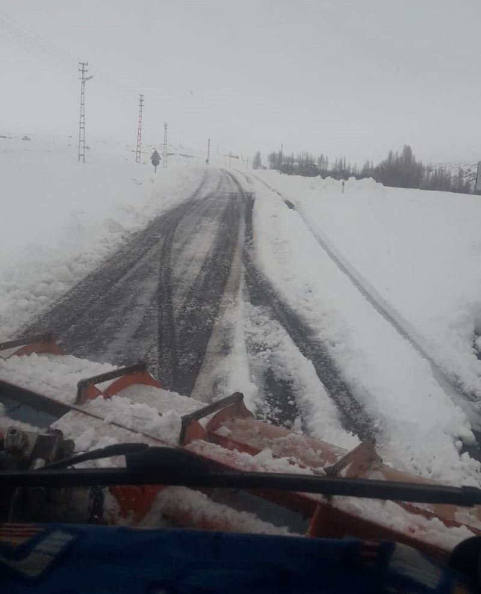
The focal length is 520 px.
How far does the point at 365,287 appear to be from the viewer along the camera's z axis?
8.88 m

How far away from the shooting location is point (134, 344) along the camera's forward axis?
19.7 ft

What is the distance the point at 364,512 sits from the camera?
1961mm

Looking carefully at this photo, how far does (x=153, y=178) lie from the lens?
2773cm

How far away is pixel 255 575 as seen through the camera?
1.40 meters

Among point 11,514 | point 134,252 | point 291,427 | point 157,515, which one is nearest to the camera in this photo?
point 11,514

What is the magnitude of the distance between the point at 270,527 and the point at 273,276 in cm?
723

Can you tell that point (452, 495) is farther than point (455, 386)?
No

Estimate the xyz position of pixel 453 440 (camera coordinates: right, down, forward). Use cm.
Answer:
(171, 116, 420)

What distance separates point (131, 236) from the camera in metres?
12.5

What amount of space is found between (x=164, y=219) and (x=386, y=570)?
14.5 metres

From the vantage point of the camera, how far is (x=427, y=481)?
8.17 feet

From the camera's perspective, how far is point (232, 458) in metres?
2.24

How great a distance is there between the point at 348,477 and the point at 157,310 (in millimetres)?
5348

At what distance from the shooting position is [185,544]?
1536mm

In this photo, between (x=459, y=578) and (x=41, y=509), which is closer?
(x=459, y=578)

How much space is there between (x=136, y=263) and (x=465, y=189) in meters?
60.6

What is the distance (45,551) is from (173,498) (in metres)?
0.84

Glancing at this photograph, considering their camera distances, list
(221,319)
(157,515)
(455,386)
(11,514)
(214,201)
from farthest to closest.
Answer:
1. (214,201)
2. (221,319)
3. (455,386)
4. (157,515)
5. (11,514)

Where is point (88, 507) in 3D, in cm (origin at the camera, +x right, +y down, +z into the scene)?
(-57, 79, 196)

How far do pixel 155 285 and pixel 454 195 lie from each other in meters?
19.5

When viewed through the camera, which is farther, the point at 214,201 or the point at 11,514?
the point at 214,201

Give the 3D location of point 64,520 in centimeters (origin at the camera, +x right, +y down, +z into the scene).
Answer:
(-65, 82, 193)
